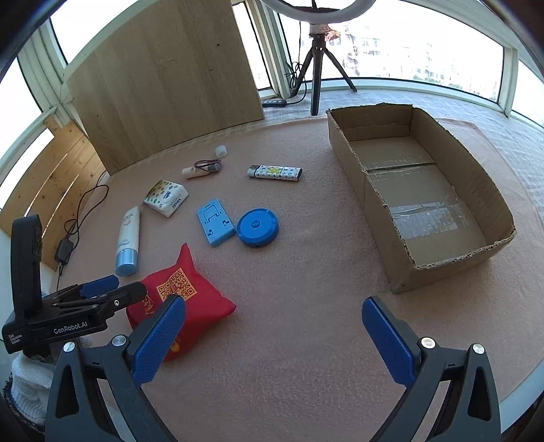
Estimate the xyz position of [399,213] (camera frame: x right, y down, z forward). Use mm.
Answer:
(152, -28, 218)

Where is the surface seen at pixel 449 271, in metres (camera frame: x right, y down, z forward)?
(0.163, 0.033, 0.141)

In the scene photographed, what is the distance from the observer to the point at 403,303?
17.0 cm

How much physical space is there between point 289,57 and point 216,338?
601mm

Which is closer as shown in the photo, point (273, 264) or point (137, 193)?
point (273, 264)

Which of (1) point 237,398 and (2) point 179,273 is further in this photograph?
(2) point 179,273

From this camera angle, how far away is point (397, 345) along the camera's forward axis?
0.064 m

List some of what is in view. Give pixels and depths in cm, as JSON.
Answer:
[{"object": "tripod", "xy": [316, 68], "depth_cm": 33.2}, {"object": "open cardboard box", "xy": [374, 211], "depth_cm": 18.7}]

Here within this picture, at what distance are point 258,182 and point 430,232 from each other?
245mm

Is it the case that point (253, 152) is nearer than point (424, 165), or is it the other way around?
point (424, 165)

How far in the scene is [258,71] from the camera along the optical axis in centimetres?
45.9

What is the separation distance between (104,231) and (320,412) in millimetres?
517

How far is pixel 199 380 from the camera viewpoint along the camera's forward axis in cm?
17.3

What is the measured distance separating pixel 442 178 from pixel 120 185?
0.717 metres

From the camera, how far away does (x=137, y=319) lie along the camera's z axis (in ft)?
0.586

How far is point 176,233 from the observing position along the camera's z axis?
294 mm

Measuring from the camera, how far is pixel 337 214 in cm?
24.4

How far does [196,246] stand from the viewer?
0.887 ft
